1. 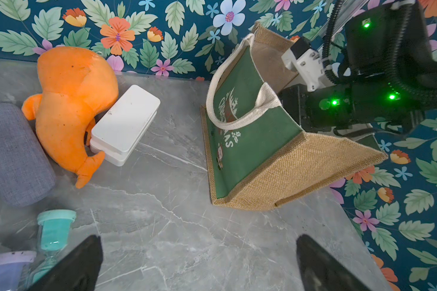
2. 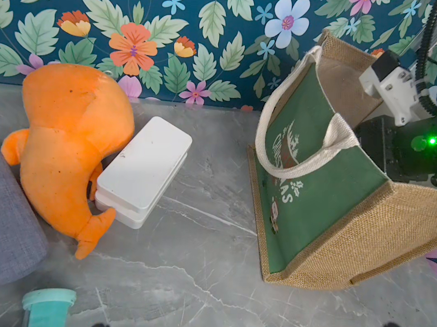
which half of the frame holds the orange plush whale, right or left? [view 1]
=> left
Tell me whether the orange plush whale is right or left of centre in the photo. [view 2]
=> left
